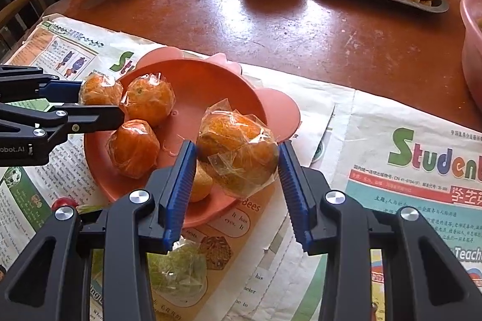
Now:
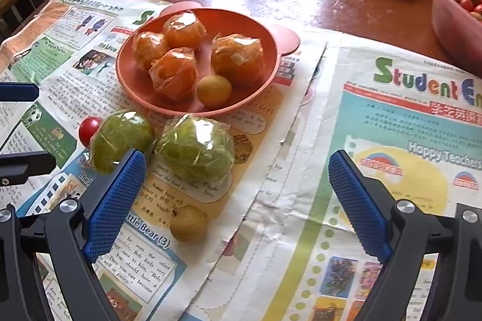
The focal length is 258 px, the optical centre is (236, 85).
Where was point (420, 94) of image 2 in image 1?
[441, 178]
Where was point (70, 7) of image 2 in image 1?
[54, 36]
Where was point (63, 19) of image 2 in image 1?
[47, 51]
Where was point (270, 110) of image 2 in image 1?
[256, 206]
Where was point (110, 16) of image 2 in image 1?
[89, 55]
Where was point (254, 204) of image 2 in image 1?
[229, 314]
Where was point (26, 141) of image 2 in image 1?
[9, 203]
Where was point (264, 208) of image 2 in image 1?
[240, 318]
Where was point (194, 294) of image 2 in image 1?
out of view
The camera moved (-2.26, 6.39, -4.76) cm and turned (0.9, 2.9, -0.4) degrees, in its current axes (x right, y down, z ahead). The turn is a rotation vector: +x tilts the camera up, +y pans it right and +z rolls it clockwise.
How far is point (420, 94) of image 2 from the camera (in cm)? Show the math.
In image 1: (441, 178)
Lens distortion: too large to triangulate
Estimated depth ≈ 19.1 cm
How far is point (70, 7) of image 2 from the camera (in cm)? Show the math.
In image 1: (54, 36)
Lens distortion: too large to triangulate
Estimated depth ≈ 39.0 cm
